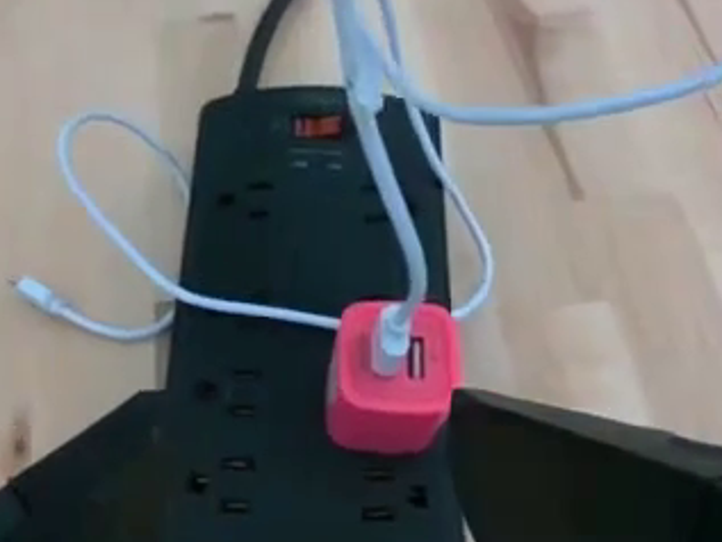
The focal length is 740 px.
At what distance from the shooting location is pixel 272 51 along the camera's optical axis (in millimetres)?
353

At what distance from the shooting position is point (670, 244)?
32.2cm

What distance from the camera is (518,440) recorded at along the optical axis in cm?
9.2

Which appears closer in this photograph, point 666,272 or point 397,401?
point 397,401

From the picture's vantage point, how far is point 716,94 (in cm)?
36.6

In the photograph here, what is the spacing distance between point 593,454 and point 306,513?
15.3cm

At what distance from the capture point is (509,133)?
1.123 ft

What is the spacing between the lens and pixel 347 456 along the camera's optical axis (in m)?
0.23

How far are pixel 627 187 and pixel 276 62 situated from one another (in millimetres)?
164

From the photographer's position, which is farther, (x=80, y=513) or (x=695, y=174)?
(x=695, y=174)

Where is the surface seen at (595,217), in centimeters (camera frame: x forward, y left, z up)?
(32.5, -9.4, 2.2)

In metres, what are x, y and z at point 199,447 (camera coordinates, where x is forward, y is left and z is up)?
(0.226, 0.051, -0.056)

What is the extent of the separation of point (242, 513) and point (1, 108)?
22.4 centimetres

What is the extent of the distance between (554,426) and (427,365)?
0.13 metres

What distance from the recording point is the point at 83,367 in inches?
10.43

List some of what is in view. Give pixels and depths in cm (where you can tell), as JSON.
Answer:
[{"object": "pink charger", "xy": [390, 390], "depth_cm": 20.8}, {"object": "white USB cable", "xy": [399, 222]}]

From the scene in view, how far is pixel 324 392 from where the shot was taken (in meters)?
0.24

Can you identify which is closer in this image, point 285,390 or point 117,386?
point 285,390
